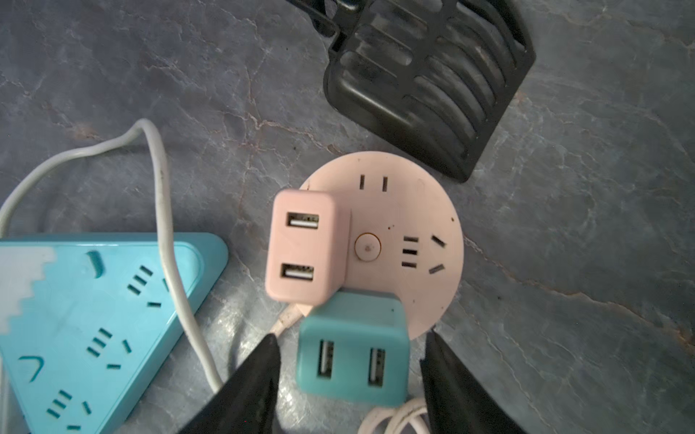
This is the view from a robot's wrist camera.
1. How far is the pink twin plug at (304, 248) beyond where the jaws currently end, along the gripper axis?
0.7 inches in the pointing direction.
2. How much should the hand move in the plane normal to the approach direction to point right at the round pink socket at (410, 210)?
Go 1.3 inches to the right and 1.1 inches up.
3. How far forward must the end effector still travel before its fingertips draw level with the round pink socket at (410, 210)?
Approx. 2.3 inches.
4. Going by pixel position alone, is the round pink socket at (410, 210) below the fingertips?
No.
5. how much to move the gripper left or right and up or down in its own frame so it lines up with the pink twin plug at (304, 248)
In the end effector's frame, pointing the fingers straight at the pink twin plug at (304, 248) calls for a shift of 0.7 inches to the left and 1.3 inches up.
